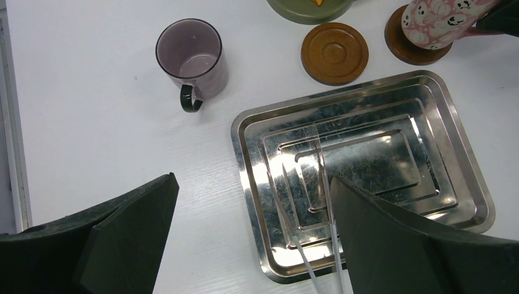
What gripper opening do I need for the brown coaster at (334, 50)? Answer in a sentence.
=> Measured across, the brown coaster at (334, 50) comes to 10.8 centimeters.
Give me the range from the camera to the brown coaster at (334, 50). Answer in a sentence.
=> From the viewpoint of this photo, the brown coaster at (334, 50) is 43.3 centimeters away.
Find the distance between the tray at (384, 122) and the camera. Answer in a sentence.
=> Seen from the camera, the tray at (384, 122) lies at a depth of 41.4 centimeters.
